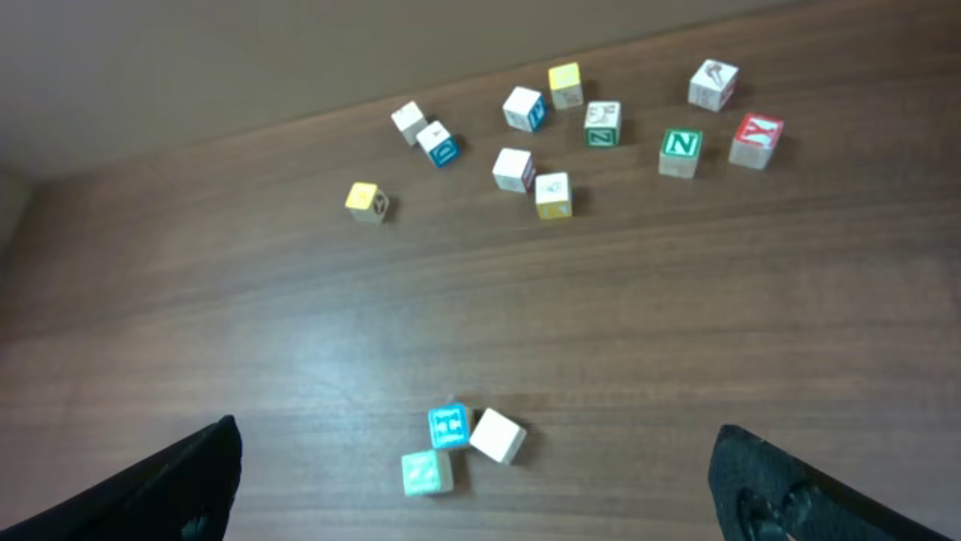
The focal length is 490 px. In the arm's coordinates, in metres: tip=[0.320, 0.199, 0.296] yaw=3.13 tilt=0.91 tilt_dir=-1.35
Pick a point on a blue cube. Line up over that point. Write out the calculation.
Blue cube: pixel (452, 418)
Where the gripper would land: (593, 492)
Error right in the image ≈ -0.102 m
Error up in the image ≈ 0.053 m
Image right, in the arm's axes = (cos(yaw), sin(yaw)) = (cos(3.13), sin(3.13)) = (-1.000, 0.012)
Image up, in the arm's axes = (-sin(yaw), cos(yaw)) = (-0.012, -1.000)
Move = error right × image right + error up × image up = -0.102 × (-1.000, 0.012) + 0.053 × (-0.012, -1.000) = (0.101, -0.054) m
Target = tip + move = (0.320, 0.199) + (0.101, -0.054) = (0.421, 0.145) m
Length of the move = √(0.101² + (-0.054)²) = 0.115 m
Lined up to begin with (within 0.02 m)? 0.115 ≥ 0.02, so no
